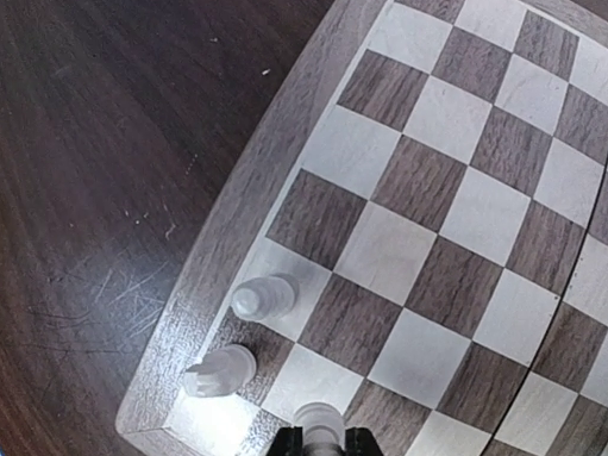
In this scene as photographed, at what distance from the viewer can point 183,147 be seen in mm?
195

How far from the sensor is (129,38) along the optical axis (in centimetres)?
21.2

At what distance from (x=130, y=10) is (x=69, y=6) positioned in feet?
0.204

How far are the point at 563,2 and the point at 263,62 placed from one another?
161 mm

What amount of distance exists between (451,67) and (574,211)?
80 millimetres

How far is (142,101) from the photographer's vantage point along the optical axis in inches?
8.00

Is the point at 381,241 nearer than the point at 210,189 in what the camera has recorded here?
Yes

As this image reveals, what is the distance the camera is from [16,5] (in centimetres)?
24.0

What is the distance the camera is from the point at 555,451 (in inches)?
5.03

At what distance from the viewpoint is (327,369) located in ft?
0.482

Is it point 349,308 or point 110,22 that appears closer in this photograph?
point 349,308

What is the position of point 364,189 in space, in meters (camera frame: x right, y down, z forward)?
(0.023, -0.015, 0.155)

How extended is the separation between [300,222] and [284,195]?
0.012m

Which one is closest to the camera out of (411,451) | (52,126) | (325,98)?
(411,451)

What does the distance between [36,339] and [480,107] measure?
26.0 centimetres

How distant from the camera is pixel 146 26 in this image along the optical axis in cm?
21.1

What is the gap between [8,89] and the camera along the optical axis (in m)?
0.224

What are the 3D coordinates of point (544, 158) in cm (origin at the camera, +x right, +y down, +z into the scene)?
(9.9, -2.9, 14.6)

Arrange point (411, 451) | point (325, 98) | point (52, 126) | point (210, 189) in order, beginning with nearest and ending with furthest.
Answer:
point (411, 451) → point (325, 98) → point (210, 189) → point (52, 126)

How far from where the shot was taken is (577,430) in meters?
0.128

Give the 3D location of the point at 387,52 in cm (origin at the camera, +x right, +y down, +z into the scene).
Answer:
(3.6, -7.6, 16.2)

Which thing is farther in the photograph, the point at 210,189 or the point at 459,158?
the point at 210,189

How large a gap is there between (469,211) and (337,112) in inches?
2.61
